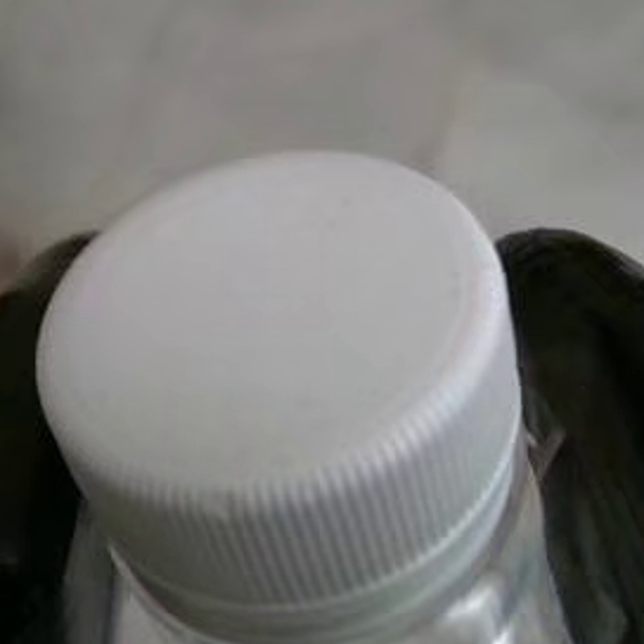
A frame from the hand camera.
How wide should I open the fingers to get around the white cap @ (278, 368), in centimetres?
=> 3 cm
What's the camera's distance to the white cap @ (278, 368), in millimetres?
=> 63 mm
